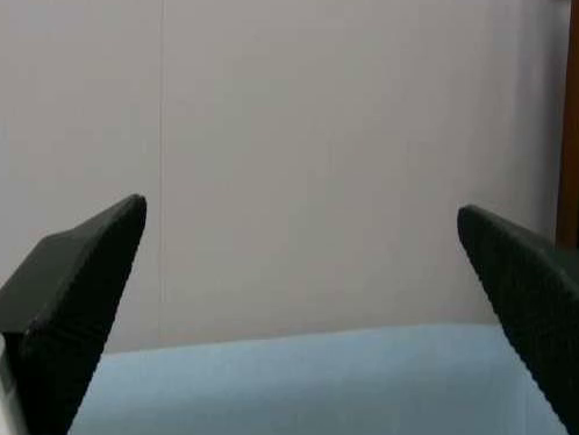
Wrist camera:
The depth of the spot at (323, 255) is 675 millimetres.
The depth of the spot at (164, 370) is 522 millimetres.
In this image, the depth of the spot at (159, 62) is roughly 549 millimetres.
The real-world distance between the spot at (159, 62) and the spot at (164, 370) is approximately 337 millimetres.
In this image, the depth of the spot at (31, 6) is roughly 479 millimetres.
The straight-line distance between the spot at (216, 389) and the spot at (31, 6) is 466 millimetres.
